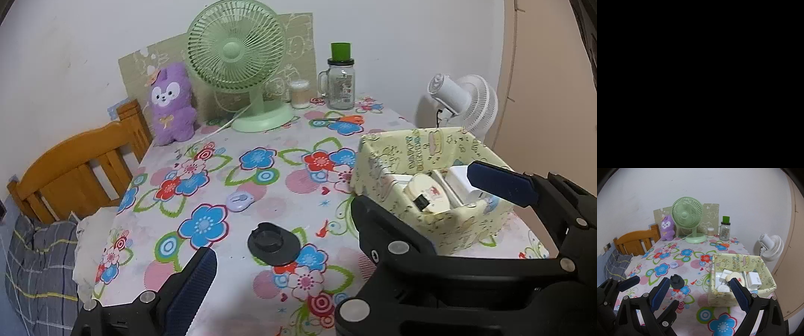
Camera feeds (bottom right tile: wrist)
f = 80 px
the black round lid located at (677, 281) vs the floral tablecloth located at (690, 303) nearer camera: floral tablecloth
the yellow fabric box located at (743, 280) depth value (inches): 9.9
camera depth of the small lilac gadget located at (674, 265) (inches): 14.3
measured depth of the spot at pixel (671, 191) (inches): 18.6
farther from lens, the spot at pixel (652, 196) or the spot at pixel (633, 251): spot at pixel (633, 251)
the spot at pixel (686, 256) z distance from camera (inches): 16.9
